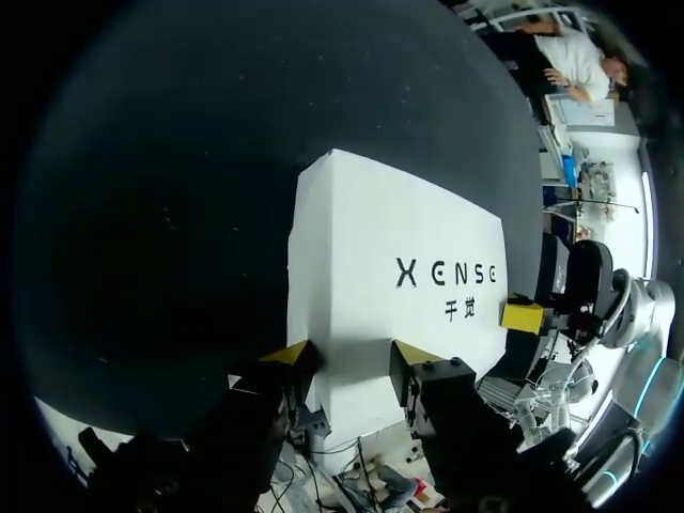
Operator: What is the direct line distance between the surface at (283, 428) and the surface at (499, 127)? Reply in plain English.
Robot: Close to 45.5 centimetres.
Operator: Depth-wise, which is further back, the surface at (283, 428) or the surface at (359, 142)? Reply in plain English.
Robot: I'd go with the surface at (359, 142).
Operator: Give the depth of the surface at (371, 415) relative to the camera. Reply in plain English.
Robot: Maybe 11.2 centimetres.
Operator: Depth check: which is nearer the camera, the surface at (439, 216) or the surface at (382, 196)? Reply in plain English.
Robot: The surface at (382, 196) is the nearer one.
